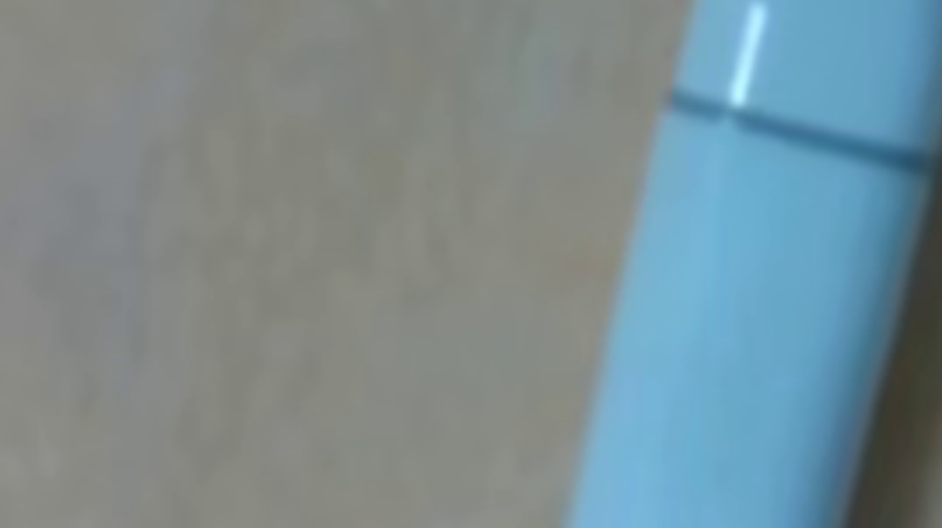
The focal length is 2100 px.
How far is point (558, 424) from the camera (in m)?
0.13
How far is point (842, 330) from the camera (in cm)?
11.3
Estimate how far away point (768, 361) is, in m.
0.11
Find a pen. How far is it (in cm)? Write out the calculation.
Pixel: (754, 344)
Opposite edges: (627, 258), (899, 327)
Size in pixels = sqrt((899 - 627)**2 + (327 - 258)**2) = 281 px
Actual size ~ 1.5 cm
Distance = focal length * actual size / size in pixels = 2100 * 1.5 / 281 = 11.2 cm
